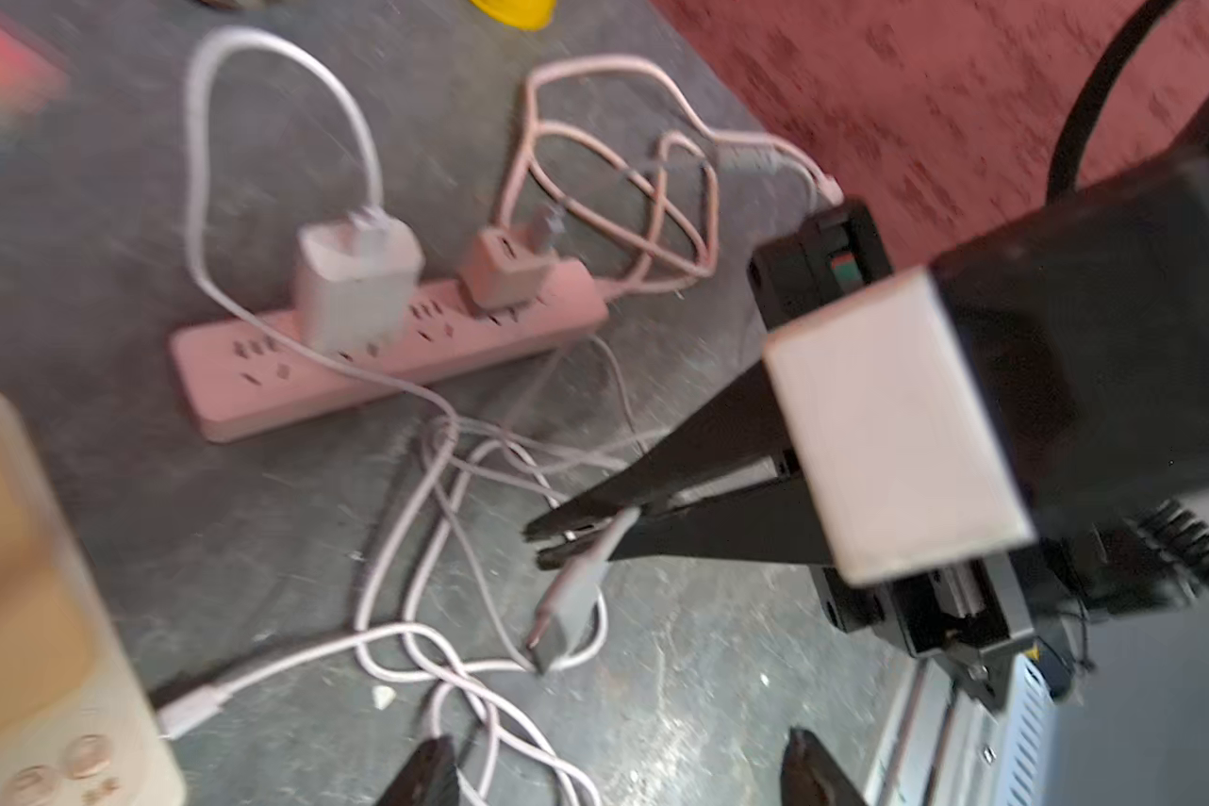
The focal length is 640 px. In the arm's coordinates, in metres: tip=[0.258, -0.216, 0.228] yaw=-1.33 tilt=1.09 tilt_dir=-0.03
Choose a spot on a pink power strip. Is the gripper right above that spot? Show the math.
Pink power strip: at (239, 392)
Spot straight below the gripper: (374, 805)
Error right in the picture ≈ -0.091 m
Error up in the picture ≈ 0.146 m
Picture right, in the arm's axes = (cos(yaw), sin(yaw)) = (cos(-1.33), sin(-1.33)) = (0.238, -0.971)
Picture up, in the arm's axes = (-sin(yaw), cos(yaw)) = (0.971, 0.238)
Move = error right × picture right + error up × picture up = -0.091 × (0.238, -0.971) + 0.146 × (0.971, 0.238) = (0.120, 0.123) m
Target = tip + move = (0.258, -0.216) + (0.120, 0.123) = (0.378, -0.093) m
Distance to move = √(0.120² + 0.123²) = 0.172 m
Lined up (within 0.02 m)? 0.172 ≥ 0.02, so no
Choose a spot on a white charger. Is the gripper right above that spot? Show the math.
White charger: at (356, 286)
Spot straight below the gripper: (374, 805)
Error right in the picture ≈ -0.055 m
Error up in the picture ≈ 0.176 m
Picture right, in the arm's axes = (cos(yaw), sin(yaw)) = (cos(-1.33), sin(-1.33)) = (0.238, -0.971)
Picture up, in the arm's axes = (-sin(yaw), cos(yaw)) = (0.971, 0.238)
Move = error right × picture right + error up × picture up = -0.055 × (0.238, -0.971) + 0.176 × (0.971, 0.238) = (0.158, 0.095) m
Target = tip + move = (0.258, -0.216) + (0.158, 0.095) = (0.416, -0.121) m
Distance to move = √(0.158² + 0.095²) = 0.184 m
Lined up (within 0.02 m)? 0.184 ≥ 0.02, so no
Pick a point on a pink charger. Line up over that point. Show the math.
Pink charger: at (508, 270)
Spot straight below the gripper: (374, 805)
Error right in the picture ≈ 0.012 m
Error up in the picture ≈ 0.220 m
Picture right, in the arm's axes = (cos(yaw), sin(yaw)) = (cos(-1.33), sin(-1.33)) = (0.238, -0.971)
Picture up, in the arm's axes = (-sin(yaw), cos(yaw)) = (0.971, 0.238)
Move = error right × picture right + error up × picture up = 0.012 × (0.238, -0.971) + 0.220 × (0.971, 0.238) = (0.216, 0.041) m
Target = tip + move = (0.258, -0.216) + (0.216, 0.041) = (0.474, -0.175) m
Distance to move = √(0.216² + 0.041²) = 0.220 m
Lined up before moving (within 0.02 m)? 0.220 ≥ 0.02, so no
